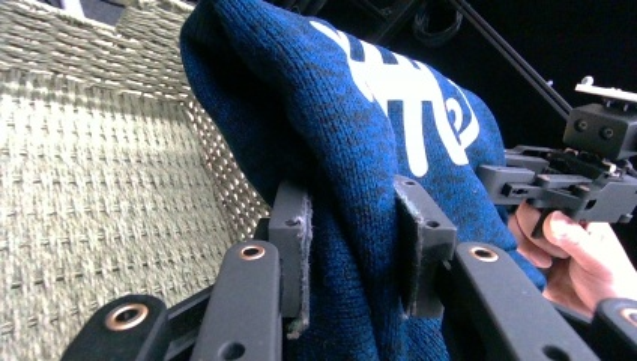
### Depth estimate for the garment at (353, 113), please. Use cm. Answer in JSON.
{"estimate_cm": 8.8}

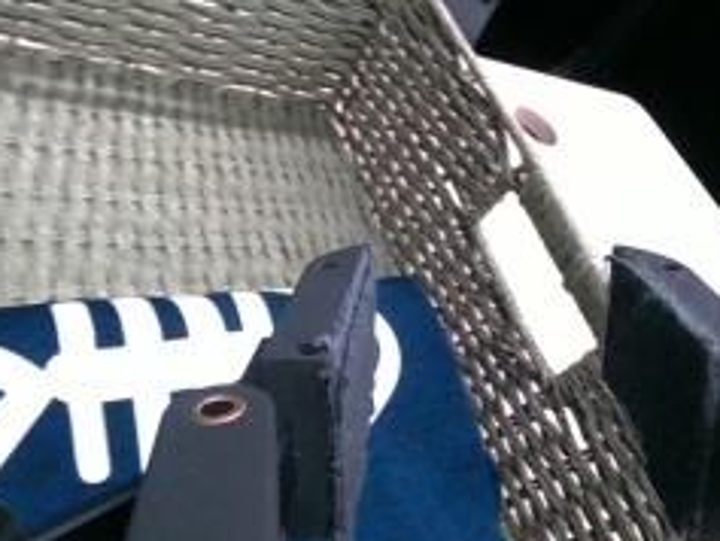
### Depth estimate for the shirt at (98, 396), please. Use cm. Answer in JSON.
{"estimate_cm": 20.4}

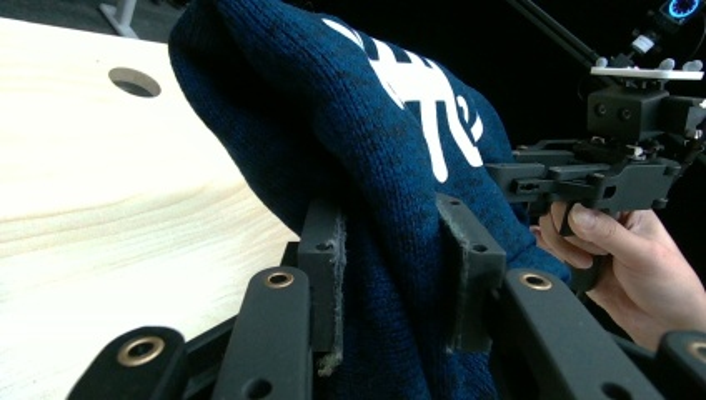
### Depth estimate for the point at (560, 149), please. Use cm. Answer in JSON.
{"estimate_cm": 28.3}

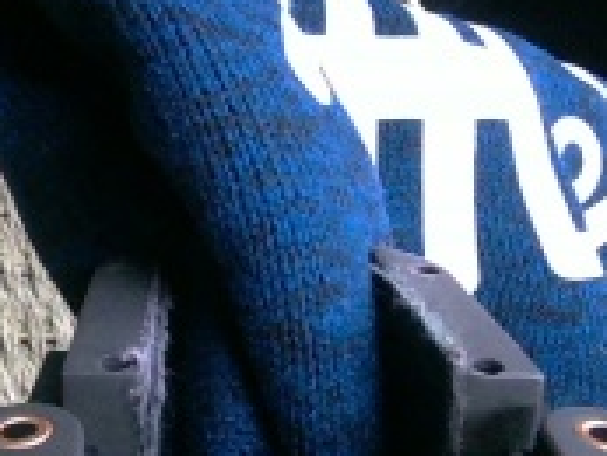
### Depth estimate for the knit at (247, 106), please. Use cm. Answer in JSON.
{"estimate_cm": 8.7}

